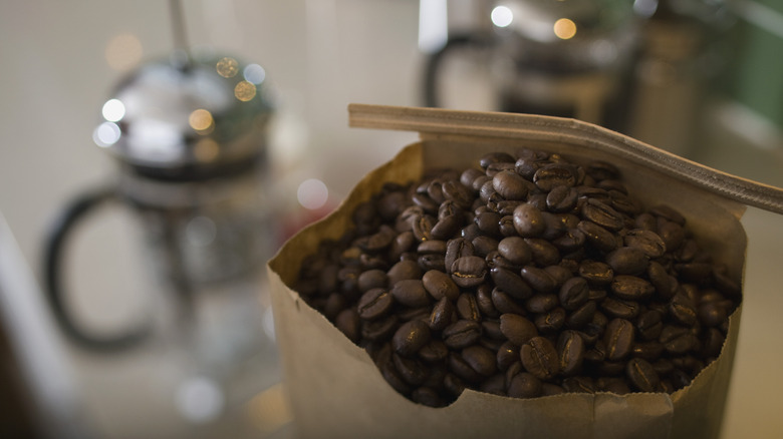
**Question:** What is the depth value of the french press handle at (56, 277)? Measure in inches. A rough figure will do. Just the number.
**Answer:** 22

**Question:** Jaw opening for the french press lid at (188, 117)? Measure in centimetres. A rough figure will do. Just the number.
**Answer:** 9

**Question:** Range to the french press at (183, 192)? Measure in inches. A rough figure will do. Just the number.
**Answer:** 19

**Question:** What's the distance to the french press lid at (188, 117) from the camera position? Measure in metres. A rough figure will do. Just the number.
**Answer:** 0.44

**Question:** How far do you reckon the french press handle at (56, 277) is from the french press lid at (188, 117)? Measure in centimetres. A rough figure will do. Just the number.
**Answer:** 17

